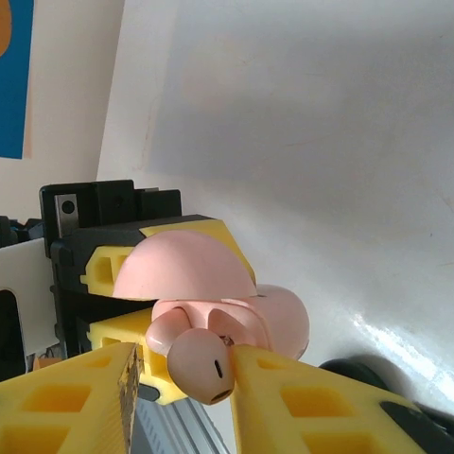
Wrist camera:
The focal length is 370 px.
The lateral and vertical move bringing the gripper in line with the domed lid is 0.1 inches to the left and 0.9 inches up.
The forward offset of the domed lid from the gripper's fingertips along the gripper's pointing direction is 0.3 inches.
